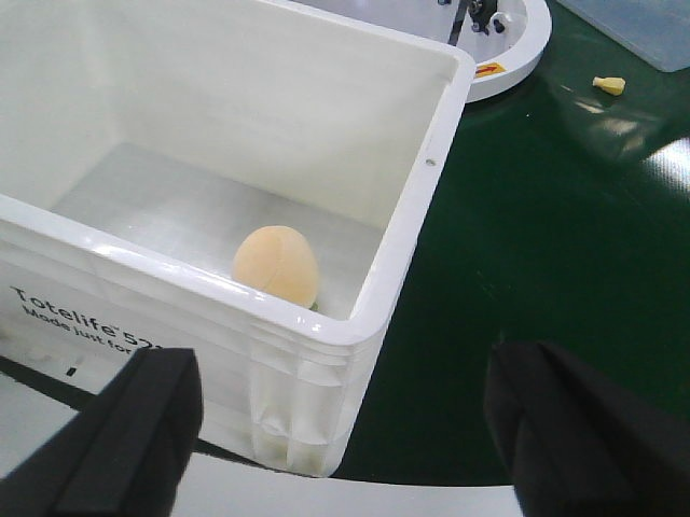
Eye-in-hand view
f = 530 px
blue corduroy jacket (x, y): not visible
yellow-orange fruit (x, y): (278, 264)
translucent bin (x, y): (636, 22)
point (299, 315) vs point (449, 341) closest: point (299, 315)
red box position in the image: no red box visible
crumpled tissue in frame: nope
